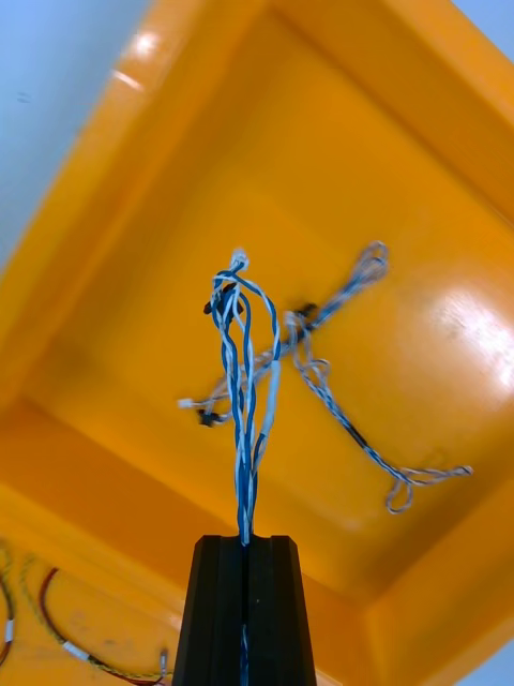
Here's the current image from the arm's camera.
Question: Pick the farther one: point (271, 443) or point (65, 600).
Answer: Point (65, 600) is farther.

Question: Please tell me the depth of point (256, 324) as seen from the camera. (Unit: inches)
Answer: Its depth is about 10.1 inches.

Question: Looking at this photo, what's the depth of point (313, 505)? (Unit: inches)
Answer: The depth is 11.6 inches.

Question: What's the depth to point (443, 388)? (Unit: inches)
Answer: Around 10.5 inches.

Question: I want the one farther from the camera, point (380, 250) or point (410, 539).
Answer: Point (410, 539) is the more distant one.

